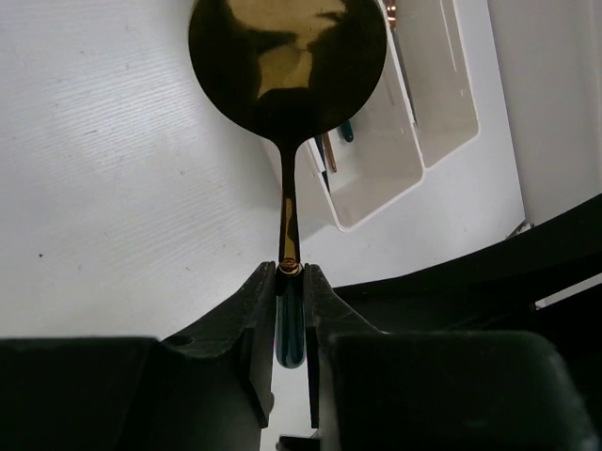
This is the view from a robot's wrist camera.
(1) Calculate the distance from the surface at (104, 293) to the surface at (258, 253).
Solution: 15.5 cm.
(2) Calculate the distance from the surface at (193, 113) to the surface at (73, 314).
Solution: 20.9 cm.
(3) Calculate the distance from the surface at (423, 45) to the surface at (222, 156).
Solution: 31.7 cm.
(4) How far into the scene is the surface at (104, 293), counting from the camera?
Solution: 32.0 cm.
